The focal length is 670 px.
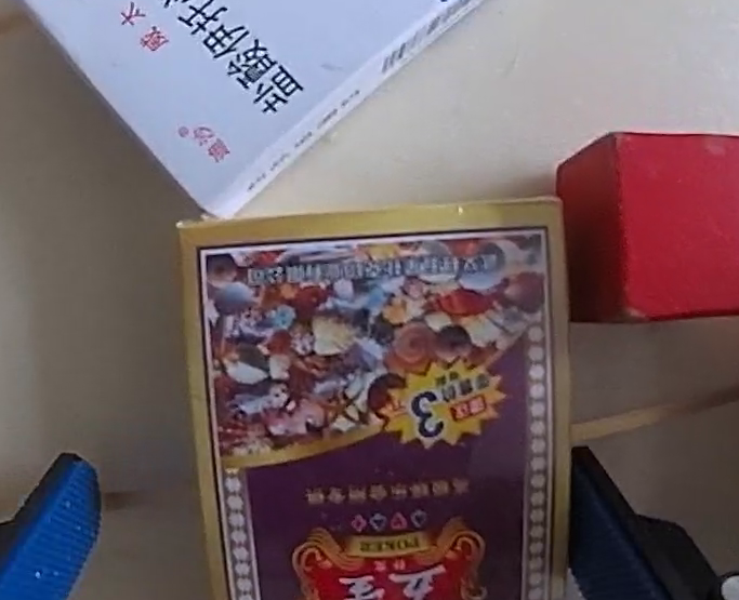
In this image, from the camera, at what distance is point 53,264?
0.118 meters

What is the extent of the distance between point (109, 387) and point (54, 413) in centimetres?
1.3

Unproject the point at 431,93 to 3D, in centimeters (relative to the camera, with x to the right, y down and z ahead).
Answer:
(1.2, -3.8, 12.0)

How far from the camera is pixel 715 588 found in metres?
0.073

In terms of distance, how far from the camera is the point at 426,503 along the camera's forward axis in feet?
0.328

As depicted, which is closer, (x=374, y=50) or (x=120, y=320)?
(x=374, y=50)

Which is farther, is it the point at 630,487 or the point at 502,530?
the point at 630,487

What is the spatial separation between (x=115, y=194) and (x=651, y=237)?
0.307ft

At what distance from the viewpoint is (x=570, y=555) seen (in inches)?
4.13

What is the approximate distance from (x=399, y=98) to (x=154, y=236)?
0.052 m

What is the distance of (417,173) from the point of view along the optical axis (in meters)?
0.120

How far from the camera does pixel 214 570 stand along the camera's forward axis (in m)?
0.100

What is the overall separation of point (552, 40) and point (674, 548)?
3.69 inches

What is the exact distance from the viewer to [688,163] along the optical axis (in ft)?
0.300

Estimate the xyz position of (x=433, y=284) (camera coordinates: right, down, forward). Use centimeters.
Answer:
(1.0, -0.2, 9.9)

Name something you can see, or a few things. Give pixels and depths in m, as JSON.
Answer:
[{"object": "yellow-edged playing-card box", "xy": [384, 447], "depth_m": 0.099}, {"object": "red block", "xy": [675, 218], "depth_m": 0.091}]

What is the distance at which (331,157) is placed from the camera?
0.392 ft

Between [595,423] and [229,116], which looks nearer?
[229,116]
